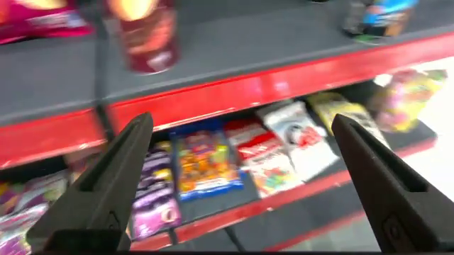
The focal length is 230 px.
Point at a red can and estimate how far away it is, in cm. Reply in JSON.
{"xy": [145, 16], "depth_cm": 21.7}
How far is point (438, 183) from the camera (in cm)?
123.0
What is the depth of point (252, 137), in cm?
68.8
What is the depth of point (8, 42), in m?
0.322
